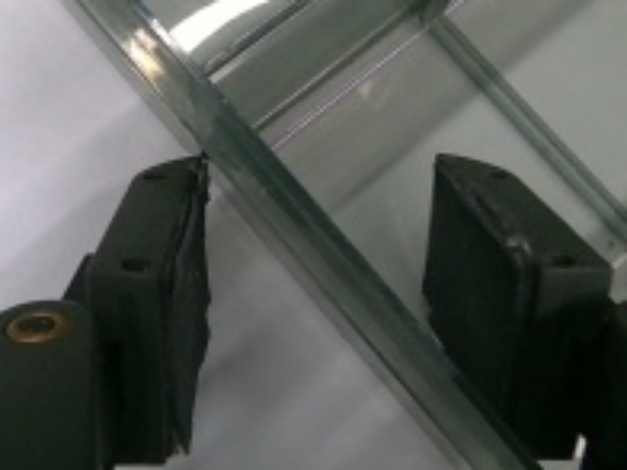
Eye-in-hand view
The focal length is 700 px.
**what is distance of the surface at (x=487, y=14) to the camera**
Around 123 millimetres

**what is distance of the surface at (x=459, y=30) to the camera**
Around 121 millimetres

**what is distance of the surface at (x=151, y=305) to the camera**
Around 66 millimetres

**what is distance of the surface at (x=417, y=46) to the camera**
Around 120 millimetres

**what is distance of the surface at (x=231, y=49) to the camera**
Around 115 millimetres

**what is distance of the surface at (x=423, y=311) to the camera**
Around 111 millimetres

